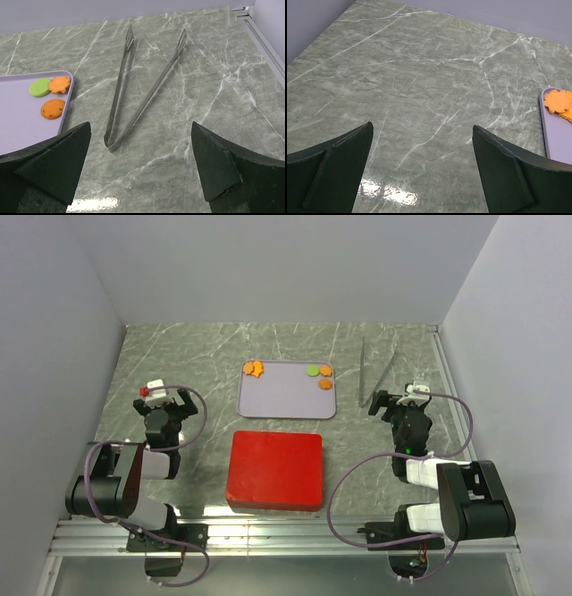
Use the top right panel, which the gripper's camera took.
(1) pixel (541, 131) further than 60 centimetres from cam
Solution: no
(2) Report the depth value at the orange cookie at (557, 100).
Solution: approx. 29.4 centimetres
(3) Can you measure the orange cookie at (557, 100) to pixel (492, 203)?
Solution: approx. 27.4 centimetres
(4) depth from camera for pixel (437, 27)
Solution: approx. 40.3 centimetres
